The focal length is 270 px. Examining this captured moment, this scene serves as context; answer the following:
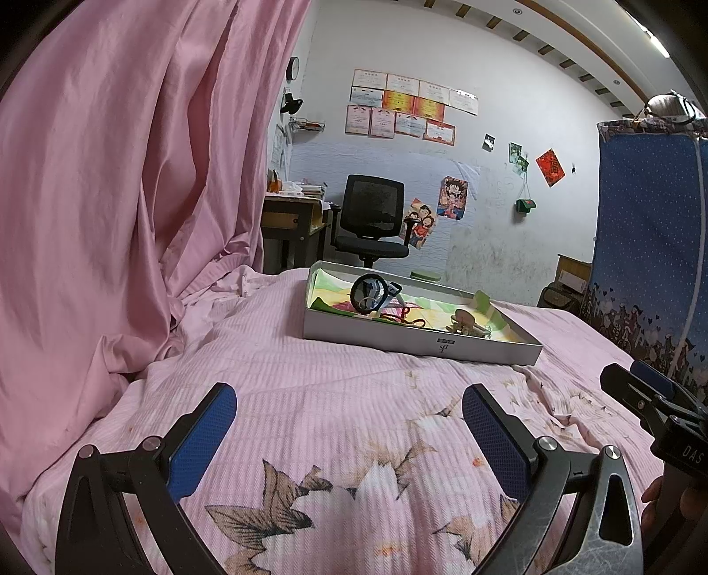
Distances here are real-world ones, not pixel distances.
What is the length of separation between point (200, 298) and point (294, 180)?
5.572ft

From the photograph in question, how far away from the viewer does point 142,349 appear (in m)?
0.298

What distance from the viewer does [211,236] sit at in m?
0.738

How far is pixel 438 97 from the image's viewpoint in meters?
1.763

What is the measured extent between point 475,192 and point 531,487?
2513mm

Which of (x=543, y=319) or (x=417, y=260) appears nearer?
(x=543, y=319)

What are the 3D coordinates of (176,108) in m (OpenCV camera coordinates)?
(-0.302, -0.350, 0.306)

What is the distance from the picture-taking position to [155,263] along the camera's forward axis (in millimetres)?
331

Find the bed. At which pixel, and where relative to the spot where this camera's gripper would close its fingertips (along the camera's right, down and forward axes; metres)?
(336, 398), offset (-0.009, 0.029, 0.055)

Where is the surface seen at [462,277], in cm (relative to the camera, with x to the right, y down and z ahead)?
(102.2, -27.7, 231.7)

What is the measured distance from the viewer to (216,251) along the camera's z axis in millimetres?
769

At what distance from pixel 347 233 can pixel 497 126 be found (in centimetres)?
179.1

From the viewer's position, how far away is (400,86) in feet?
5.704

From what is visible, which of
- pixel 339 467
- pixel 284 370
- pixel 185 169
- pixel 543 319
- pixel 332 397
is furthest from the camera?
pixel 543 319

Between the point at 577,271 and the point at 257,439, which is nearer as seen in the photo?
the point at 257,439

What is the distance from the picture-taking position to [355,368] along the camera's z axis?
0.808ft

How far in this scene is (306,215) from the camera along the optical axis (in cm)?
104.9

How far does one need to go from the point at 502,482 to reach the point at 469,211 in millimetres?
2462
